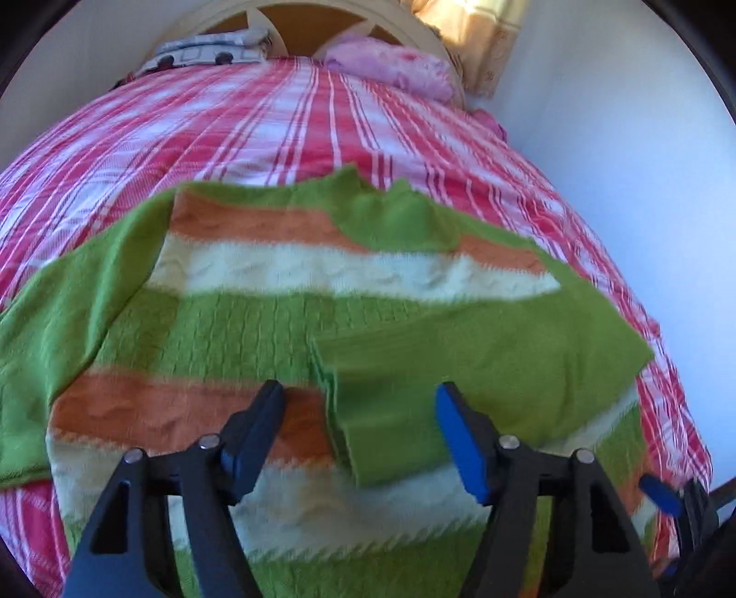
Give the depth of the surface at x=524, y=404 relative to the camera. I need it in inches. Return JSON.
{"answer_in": 5.4}
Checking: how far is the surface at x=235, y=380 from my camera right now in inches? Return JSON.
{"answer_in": 4.6}
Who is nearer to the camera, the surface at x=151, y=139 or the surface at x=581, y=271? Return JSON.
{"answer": "surface at x=151, y=139"}
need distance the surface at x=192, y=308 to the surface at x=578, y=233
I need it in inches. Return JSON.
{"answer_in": 26.3}
